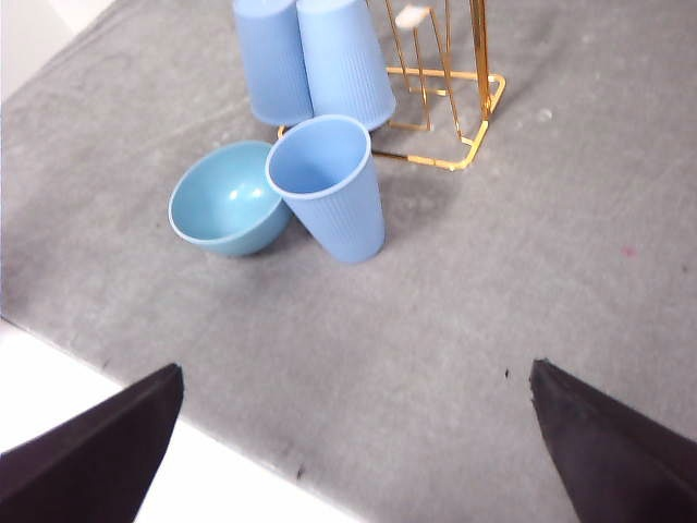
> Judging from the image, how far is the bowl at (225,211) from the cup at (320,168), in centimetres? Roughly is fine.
The distance separating the bowl at (225,211) and the cup at (320,168) is roughly 13 cm.
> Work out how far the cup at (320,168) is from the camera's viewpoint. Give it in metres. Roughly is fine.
The depth of the cup at (320,168) is 0.41 m.
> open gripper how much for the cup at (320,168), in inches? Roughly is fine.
The real-world width of the cup at (320,168) is close to 3 in.
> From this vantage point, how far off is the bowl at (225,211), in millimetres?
Looking through the camera, the bowl at (225,211) is about 495 mm away.
